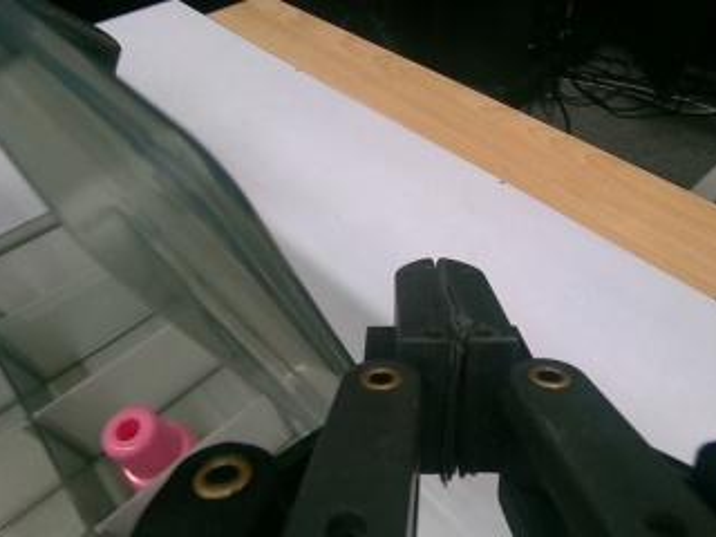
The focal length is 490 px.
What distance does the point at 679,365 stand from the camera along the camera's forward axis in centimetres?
20.4

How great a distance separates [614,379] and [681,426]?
1.18 inches

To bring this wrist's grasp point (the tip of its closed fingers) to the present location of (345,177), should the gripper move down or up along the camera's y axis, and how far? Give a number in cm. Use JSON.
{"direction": "up", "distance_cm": 6.2}

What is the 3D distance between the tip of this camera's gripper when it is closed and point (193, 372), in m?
0.132

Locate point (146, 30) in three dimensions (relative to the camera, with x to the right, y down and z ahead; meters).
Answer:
(-0.188, -0.214, 0.448)

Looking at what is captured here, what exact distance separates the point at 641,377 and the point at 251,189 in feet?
0.758

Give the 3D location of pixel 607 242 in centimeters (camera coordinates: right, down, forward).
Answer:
(13.4, -1.4, 25.3)

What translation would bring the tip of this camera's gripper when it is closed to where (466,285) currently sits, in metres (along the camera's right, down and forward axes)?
(0.004, -0.003, -0.018)

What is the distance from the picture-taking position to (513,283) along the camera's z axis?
240 millimetres

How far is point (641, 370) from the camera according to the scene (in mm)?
204

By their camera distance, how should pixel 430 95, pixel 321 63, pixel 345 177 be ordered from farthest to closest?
pixel 321 63 → pixel 430 95 → pixel 345 177

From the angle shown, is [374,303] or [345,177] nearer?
[374,303]

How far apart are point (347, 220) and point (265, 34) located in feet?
0.962

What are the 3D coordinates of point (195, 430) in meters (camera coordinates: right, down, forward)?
(-0.065, 0.066, 0.202)

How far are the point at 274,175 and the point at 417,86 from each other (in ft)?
0.554

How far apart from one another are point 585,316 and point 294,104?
9.81 inches

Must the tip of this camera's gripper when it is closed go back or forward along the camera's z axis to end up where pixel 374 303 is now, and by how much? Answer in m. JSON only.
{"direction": "forward", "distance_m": 0.126}

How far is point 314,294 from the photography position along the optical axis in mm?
244

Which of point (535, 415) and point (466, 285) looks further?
point (466, 285)

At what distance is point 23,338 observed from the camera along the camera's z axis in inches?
7.91

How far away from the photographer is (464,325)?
3.11 inches

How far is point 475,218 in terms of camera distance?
10.65 inches

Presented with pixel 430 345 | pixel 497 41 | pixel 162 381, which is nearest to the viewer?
pixel 430 345

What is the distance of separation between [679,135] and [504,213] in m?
1.442

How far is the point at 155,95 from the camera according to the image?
0.376 meters

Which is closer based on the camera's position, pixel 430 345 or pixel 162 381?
pixel 430 345

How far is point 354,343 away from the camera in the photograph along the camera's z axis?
223 mm
